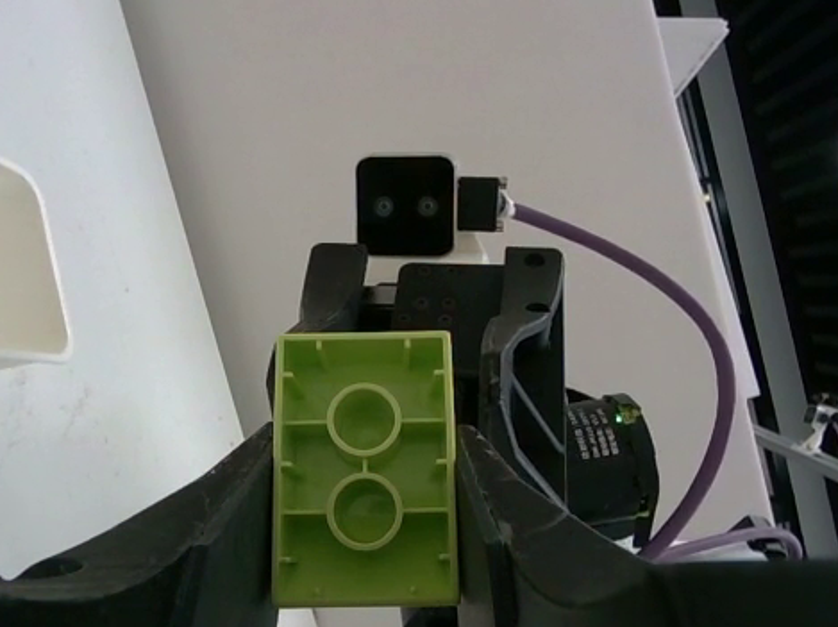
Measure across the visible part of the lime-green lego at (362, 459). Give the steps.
True size ≈ 5.0 cm
Edge pixels: (361, 333), (365, 604)
Size in the image = √((365 - 361)² + (604 - 333)²) = 271 px
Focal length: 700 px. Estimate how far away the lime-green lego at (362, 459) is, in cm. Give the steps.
Depth = focal length × true size / size in the image = 700 × 5.0 / 271 = 12.9 cm
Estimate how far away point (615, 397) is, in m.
0.308
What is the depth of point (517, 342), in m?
0.214
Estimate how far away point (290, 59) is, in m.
0.754
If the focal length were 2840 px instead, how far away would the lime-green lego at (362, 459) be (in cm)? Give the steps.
Depth = focal length × true size / size in the image = 2840 × 5.0 / 271 = 52.4 cm
